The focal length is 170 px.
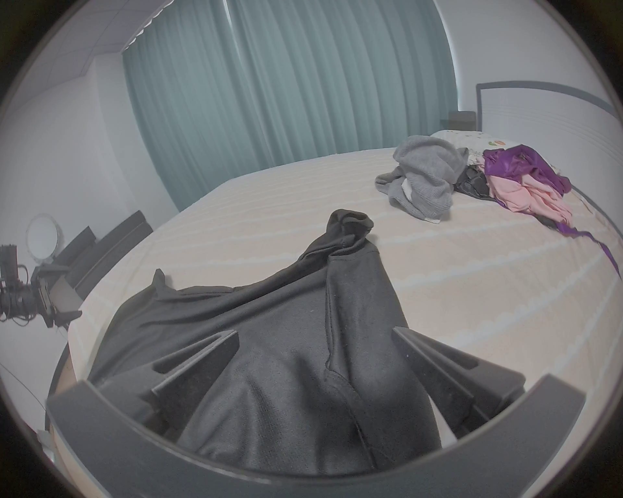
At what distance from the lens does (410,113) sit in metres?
0.99

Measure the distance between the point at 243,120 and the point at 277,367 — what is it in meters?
1.73

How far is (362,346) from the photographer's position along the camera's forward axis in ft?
0.41

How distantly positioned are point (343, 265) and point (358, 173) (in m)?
0.45

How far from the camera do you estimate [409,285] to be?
0.17 meters

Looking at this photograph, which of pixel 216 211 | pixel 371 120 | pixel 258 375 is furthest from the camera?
pixel 371 120

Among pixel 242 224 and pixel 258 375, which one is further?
pixel 242 224

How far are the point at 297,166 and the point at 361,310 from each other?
94.0 centimetres

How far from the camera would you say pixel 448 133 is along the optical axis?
66.0cm

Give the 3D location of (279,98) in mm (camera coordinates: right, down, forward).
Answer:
(-253, -1218, 1061)

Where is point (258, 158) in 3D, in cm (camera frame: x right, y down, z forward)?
(-49.3, -85.0, 141.4)

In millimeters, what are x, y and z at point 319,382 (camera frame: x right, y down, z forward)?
(6, 104, 111)

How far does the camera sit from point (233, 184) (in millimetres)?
992

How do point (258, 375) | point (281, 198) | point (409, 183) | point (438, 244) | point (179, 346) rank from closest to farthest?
point (258, 375) < point (179, 346) < point (438, 244) < point (409, 183) < point (281, 198)

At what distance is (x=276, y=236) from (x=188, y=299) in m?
0.18

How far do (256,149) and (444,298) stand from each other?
1.68 metres

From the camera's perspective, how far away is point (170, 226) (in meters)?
0.63

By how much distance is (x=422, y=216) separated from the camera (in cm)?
24.8

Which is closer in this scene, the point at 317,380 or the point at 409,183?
the point at 317,380

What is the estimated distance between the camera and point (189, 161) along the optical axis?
1489 millimetres

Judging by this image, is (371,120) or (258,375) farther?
(371,120)

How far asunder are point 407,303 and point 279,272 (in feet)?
0.48

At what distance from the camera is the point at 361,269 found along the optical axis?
0.644 ft
